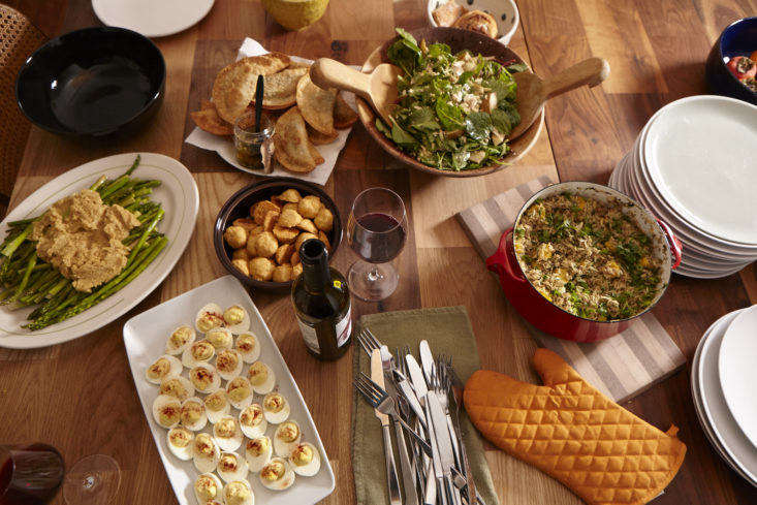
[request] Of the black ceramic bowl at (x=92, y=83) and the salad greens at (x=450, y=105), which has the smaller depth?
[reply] In the depth comparison of the black ceramic bowl at (x=92, y=83) and the salad greens at (x=450, y=105), the closer one is the salad greens.
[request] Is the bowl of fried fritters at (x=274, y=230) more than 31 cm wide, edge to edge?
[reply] Nope.
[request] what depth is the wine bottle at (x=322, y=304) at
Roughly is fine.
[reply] From the viewpoint of this photo, the wine bottle at (x=322, y=304) is 84 cm away.
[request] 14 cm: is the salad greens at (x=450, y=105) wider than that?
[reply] Yep.
